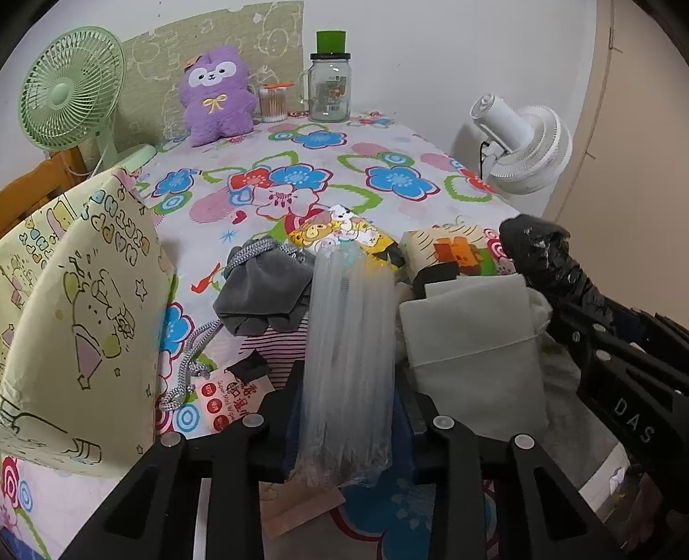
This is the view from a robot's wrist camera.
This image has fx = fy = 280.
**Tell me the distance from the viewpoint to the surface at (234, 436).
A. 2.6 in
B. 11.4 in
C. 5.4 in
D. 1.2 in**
A

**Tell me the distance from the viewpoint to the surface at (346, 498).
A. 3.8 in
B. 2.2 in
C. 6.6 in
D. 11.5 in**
A

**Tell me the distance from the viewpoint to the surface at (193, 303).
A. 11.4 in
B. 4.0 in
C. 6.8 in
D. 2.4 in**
C

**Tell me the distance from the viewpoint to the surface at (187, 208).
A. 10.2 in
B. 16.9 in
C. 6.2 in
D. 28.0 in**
A

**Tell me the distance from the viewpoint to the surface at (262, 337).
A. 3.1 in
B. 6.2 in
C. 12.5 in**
B

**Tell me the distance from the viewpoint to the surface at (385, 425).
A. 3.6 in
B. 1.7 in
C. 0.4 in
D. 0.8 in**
A

